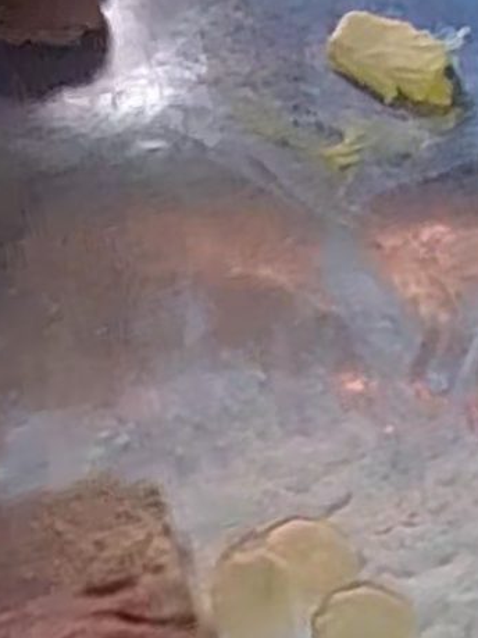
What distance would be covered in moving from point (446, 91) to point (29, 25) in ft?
1.077

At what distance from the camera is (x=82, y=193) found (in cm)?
70.9

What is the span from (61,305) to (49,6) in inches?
10.90

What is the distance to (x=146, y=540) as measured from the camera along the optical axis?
0.566 meters

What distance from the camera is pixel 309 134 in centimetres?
74.2

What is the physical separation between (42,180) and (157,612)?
0.347 meters

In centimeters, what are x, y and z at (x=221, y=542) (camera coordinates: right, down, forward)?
(-0.9, 11.6, 56.6)

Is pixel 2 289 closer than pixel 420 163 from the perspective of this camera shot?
Yes

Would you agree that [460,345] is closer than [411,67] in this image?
Yes

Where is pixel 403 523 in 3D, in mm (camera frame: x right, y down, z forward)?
(89, 109, 578)

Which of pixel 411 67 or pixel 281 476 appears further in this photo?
pixel 411 67

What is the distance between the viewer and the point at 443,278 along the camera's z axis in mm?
682

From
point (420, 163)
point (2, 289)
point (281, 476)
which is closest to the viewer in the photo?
point (281, 476)

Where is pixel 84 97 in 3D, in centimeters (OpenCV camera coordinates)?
(-11.4, -16.2, 75.5)

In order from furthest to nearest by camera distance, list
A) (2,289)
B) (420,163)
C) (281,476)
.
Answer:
1. (420,163)
2. (2,289)
3. (281,476)

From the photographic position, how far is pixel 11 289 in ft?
2.147

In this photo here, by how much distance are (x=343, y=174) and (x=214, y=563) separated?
11.52 inches

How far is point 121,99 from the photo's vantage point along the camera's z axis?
0.752 metres

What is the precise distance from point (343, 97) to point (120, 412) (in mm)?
304

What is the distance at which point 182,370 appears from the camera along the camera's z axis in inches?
24.89

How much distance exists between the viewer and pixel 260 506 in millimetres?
580

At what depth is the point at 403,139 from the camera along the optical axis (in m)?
0.743

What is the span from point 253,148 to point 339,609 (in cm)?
33.0
